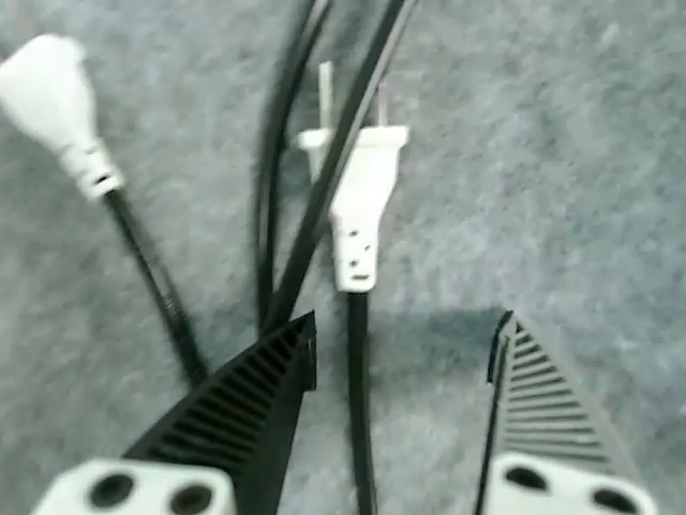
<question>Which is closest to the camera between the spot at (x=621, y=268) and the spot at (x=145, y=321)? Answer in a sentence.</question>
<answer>Comparing how far the spot at (x=621, y=268) and the spot at (x=145, y=321) are from the camera, the nearer is the spot at (x=621, y=268).</answer>
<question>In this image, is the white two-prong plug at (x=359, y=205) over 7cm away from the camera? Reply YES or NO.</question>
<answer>YES</answer>
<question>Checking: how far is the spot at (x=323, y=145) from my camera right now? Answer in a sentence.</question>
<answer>The spot at (x=323, y=145) lies at roughly 11.2cm from the camera.</answer>
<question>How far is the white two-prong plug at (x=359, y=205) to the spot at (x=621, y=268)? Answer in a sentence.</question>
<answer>A straight line from the white two-prong plug at (x=359, y=205) to the spot at (x=621, y=268) would be 6.2cm long.</answer>
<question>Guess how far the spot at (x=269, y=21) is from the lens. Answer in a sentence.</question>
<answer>From the lens, the spot at (x=269, y=21) is about 11.4cm away.</answer>
